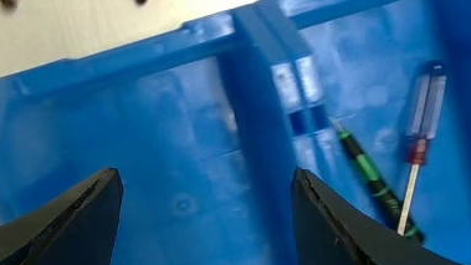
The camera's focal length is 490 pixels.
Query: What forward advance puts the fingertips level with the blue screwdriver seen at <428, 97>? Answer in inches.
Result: about 5.9 in
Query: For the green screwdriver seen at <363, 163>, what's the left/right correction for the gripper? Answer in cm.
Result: right: 10.0 cm
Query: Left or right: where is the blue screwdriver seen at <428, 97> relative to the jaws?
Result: right
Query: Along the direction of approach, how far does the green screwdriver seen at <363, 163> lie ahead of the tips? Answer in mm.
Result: about 111 mm
